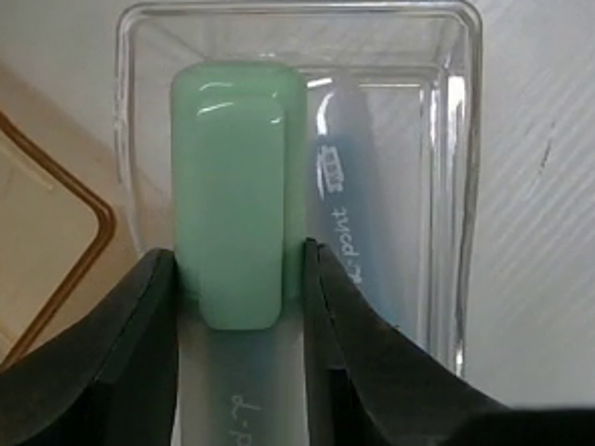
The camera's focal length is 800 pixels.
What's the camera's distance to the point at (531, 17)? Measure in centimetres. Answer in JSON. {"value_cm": 23}
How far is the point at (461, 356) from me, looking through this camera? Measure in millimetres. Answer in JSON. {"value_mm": 233}
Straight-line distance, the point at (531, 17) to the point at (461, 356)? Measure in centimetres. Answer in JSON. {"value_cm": 10}
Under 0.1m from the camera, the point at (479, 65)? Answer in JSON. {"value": false}
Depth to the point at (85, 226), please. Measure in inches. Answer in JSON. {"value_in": 10}
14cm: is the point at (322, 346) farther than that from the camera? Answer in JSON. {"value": false}
